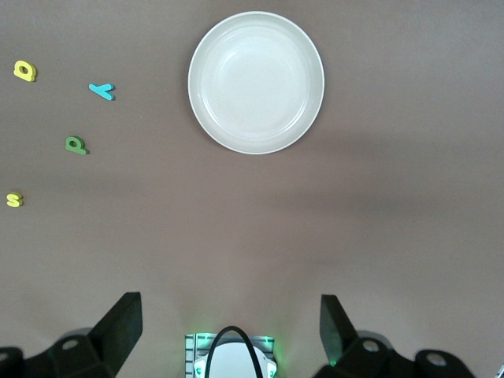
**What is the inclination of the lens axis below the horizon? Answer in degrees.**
67 deg.

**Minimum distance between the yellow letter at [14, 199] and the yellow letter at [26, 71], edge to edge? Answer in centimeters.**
19 cm.

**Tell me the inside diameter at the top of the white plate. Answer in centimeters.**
19 cm.

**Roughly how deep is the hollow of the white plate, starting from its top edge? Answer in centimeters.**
2 cm.

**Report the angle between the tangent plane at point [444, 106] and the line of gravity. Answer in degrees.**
90 deg.

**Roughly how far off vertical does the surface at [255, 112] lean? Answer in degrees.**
89 deg.

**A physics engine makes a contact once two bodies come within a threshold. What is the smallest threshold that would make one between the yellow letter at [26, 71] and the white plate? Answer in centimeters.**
22 cm.

